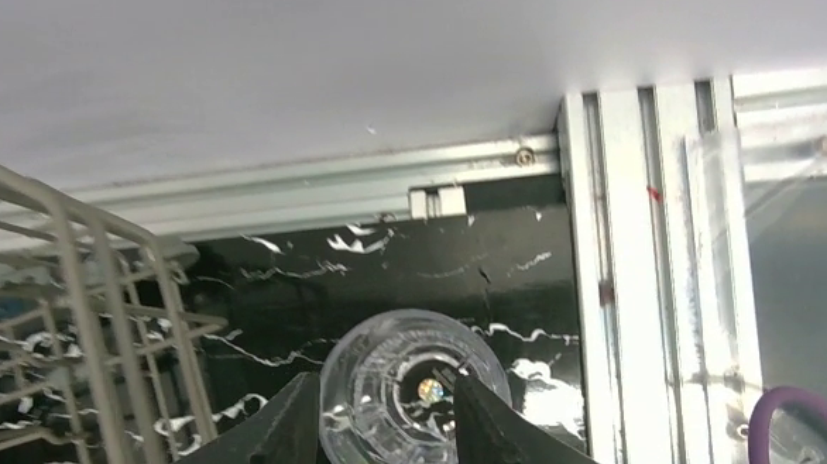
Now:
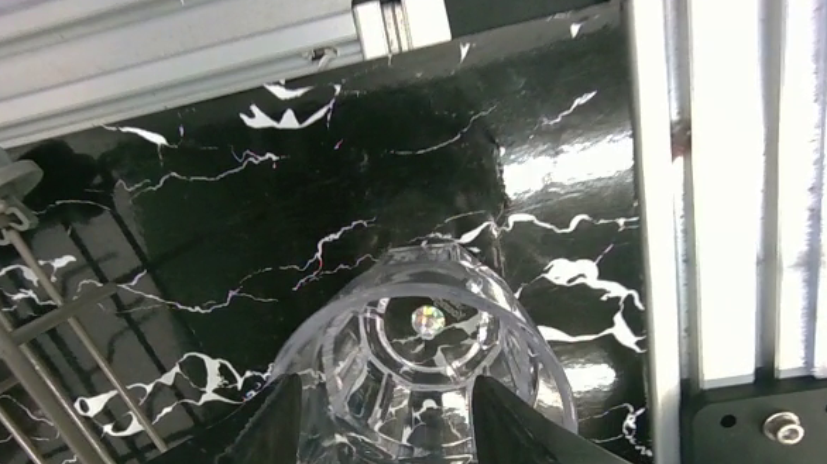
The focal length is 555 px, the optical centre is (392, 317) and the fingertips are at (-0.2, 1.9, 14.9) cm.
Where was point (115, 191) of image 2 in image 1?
[237, 275]
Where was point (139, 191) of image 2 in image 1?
[253, 277]
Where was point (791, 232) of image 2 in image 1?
[686, 360]
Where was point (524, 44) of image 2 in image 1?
[507, 221]
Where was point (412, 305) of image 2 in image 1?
[420, 377]
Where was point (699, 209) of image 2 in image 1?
[622, 338]
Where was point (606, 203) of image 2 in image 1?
[557, 325]
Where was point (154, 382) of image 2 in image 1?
[221, 414]
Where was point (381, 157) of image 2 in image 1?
[411, 276]
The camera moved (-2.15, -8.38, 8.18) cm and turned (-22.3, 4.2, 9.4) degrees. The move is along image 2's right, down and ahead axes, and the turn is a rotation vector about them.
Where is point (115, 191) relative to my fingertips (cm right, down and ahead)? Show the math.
Match in image 1: (237, 275)
Lens distortion: small
Without the rotation = (237, 275) rotated by (22.3, -4.2, -9.4) degrees = (148, 70)
Parallax in y = 70 - 191 = -121 px
Pixels from centre = 70 - 317 = -247 px
Depth = (focal length * move down - pixels from centre * move ahead) / parallax = (555 * (-8.38) - (-247) * 8.18) / (-121) = (-4650.9 - (-2020.46)) / (-121) = -2630.44 / (-121) = 21.7 cm
Right of the camera: about -11.0 cm
Down from the camera: about -5.0 cm
From the fingertips = (right, down, depth) - fingertips = (-11.0, -5.0, 21.7) - (-0.2, 1.9, 14.9) = (-10.8, -6.9, 6.8) cm
Would closing now pinch that exact spot? no
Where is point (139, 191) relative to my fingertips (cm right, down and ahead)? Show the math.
Match in image 1: (253, 277)
Lens distortion: small
Without the rotation = (253, 277) rotated by (22.3, -4.2, -9.4) degrees = (167, 70)
Parallax in y = 70 - 191 = -121 px
Pixels from centre = 70 - 317 = -247 px
Depth = (focal length * move down - pixels from centre * move ahead) / parallax = (555 * (-8.38) - (-247) * 8.18) / (-121) = (-4650.9 - (-2020.46)) / (-121) = -2630.44 / (-121) = 21.7 cm
Right of the camera = (x - centre x) * depth / focal length = (139 - 392) * 21.7 / 555 = -9.9 cm
Down from the camera = (y - centre y) * depth / focal length = (191 - 317) * 21.7 / 555 = -4.9 cm
From the fingertips = (right, down, depth) - fingertips = (-9.9, -4.9, 21.7) - (-0.2, 1.9, 14.9) = (-9.7, -6.8, 6.8) cm
Would closing now pinch that exact spot? no
